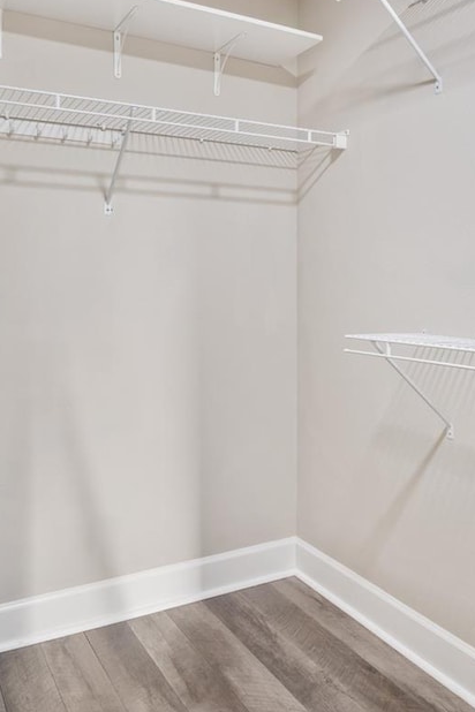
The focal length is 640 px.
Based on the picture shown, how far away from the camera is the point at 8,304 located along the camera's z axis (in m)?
2.06

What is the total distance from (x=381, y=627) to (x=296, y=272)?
4.42 ft

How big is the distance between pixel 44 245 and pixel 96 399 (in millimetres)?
562

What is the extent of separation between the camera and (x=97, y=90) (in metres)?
2.15

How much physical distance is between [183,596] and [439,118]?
1909mm

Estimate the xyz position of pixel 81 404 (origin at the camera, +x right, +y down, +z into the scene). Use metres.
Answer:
(-0.54, 0.17, 2.22)

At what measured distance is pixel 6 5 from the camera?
1.93m

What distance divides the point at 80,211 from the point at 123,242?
0.19 metres

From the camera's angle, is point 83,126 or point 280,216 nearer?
point 83,126

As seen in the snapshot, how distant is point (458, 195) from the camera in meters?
1.89

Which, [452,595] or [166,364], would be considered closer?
[452,595]

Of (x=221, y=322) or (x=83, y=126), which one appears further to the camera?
(x=221, y=322)

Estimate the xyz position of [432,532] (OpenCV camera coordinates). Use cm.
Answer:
(61, 55, 208)

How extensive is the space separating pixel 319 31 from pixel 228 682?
232 centimetres

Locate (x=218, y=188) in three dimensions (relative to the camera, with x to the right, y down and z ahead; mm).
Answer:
(-74, -654, 2428)

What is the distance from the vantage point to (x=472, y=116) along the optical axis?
1.83m

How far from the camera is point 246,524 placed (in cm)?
263

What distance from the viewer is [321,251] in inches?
99.2

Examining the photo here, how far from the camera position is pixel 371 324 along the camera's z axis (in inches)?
89.9

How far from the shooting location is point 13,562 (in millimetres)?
2147

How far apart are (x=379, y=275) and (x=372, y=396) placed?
0.43m
